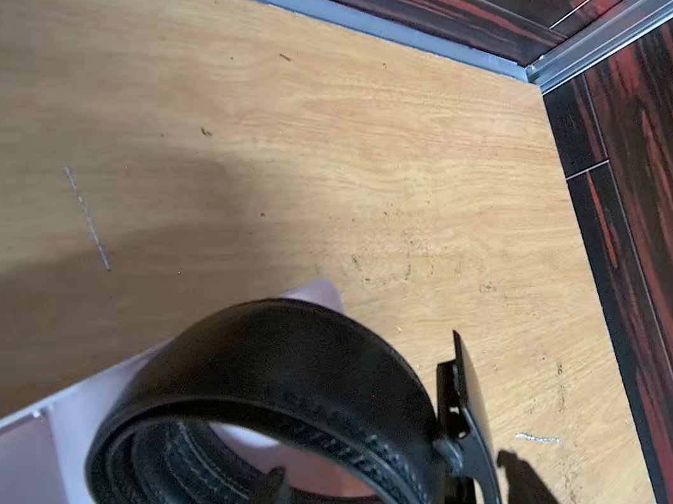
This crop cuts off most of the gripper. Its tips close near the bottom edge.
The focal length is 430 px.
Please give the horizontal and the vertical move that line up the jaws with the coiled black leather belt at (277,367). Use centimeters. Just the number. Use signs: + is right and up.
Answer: [-2.8, +1.2]
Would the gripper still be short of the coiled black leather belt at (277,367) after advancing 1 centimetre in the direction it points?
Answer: Yes.
